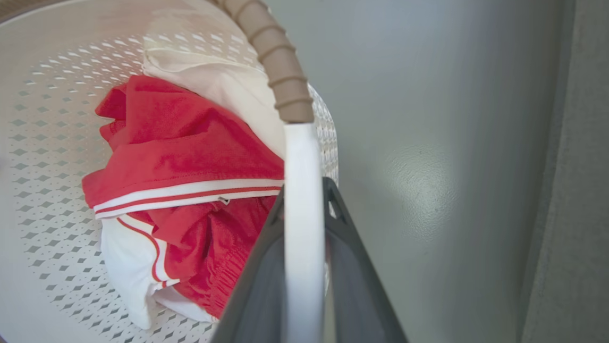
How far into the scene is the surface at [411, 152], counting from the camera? 20.5 centimetres.
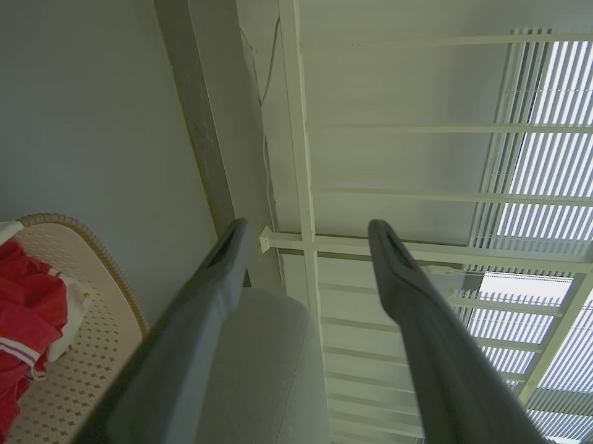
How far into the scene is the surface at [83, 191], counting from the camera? 46.9 centimetres.
